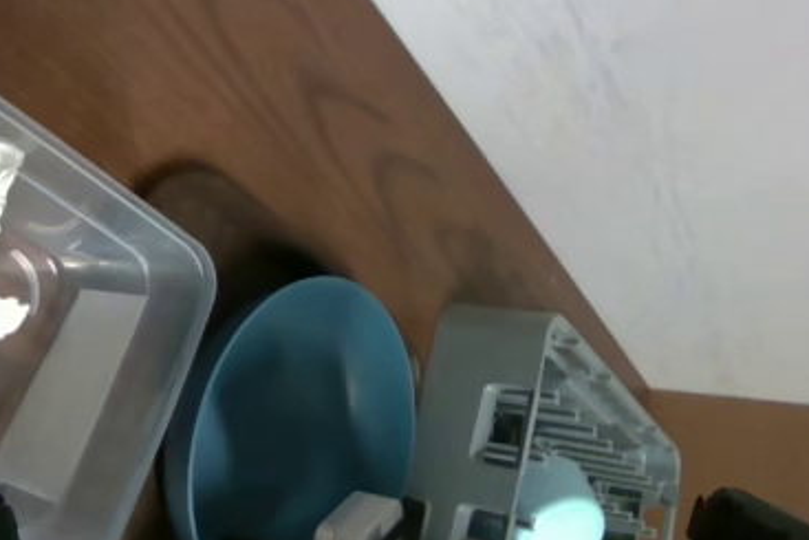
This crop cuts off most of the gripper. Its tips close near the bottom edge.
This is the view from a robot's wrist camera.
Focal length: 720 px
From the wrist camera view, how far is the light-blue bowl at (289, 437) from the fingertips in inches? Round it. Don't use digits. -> fifteen inches
